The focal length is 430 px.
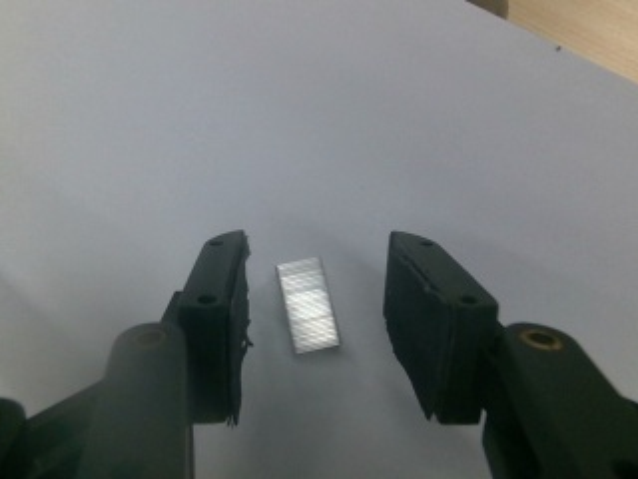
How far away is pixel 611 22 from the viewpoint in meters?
0.182

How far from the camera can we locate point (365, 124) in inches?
5.47

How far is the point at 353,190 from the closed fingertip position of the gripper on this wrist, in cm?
3.1

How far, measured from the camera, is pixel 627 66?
0.575 ft

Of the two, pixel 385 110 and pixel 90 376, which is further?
pixel 385 110

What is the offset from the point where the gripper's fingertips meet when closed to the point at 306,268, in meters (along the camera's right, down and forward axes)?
(-0.002, 0.001, 0.004)

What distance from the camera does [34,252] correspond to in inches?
4.77

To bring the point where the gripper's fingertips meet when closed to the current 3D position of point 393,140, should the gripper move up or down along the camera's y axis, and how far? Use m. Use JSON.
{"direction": "up", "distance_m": 0.037}

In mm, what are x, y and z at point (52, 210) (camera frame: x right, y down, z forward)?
(-82, -9, 126)

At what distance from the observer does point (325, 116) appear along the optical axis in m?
0.139

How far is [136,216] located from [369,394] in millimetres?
83

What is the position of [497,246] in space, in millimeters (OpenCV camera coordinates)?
(50, 2, 127)

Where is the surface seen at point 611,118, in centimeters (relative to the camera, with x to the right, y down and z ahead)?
(9.0, -3.8, 14.3)

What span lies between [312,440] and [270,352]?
24mm

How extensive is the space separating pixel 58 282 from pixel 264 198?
0.065 m

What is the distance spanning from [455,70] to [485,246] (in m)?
0.061

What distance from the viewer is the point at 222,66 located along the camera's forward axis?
0.474 ft

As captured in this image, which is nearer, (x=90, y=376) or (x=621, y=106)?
(x=90, y=376)

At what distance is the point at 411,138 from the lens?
138 mm

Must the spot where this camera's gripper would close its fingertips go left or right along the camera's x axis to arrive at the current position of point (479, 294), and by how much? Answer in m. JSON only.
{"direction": "right", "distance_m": 0.028}

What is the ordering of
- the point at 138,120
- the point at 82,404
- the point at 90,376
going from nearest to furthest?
the point at 82,404
the point at 90,376
the point at 138,120

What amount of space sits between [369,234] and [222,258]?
2.17 inches

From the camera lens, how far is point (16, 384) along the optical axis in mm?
109

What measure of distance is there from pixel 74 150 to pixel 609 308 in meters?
0.163

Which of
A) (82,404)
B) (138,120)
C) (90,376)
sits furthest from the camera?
(138,120)

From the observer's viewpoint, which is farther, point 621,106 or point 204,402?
point 621,106

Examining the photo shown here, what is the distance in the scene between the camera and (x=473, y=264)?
0.126 m
